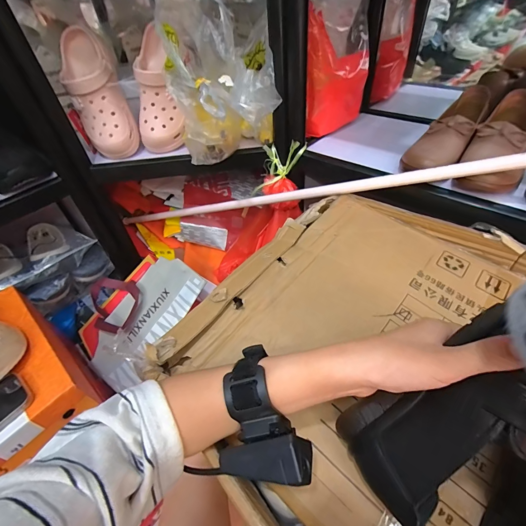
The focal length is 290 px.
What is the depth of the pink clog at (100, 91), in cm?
59.0
